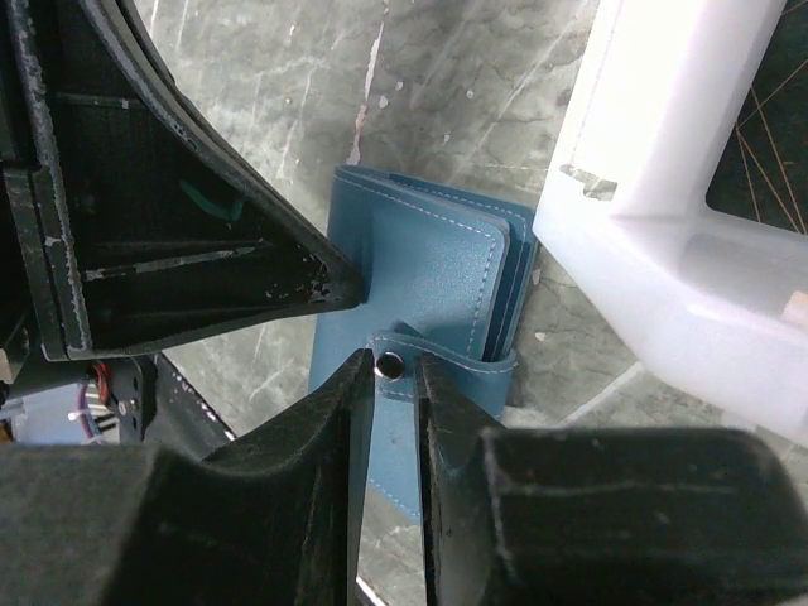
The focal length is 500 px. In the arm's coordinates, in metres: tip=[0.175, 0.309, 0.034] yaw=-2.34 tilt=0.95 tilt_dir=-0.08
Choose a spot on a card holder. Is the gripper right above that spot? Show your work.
Card holder: pixel (445, 255)
Going straight down, the gripper lands at: (420, 349)
Offset right in the image ≈ 0.010 m
Offset up in the image ≈ 0.030 m
Image right, in the arm's axes = (cos(yaw), sin(yaw)) = (cos(-2.34), sin(-2.34)) = (-0.696, -0.718)
Image up, in the arm's axes = (-sin(yaw), cos(yaw)) = (0.718, -0.696)
Move = offset right × image right + offset up × image up = 0.010 × (-0.696, -0.718) + 0.030 × (0.718, -0.696) = (0.015, -0.028) m
Target = tip + move = (0.175, 0.309) + (0.015, -0.028) = (0.190, 0.281) m
Length of the move = √(0.015² + (-0.028)²) = 0.032 m
Lined up (within 0.02 m)? 0.032 ≥ 0.02, so no
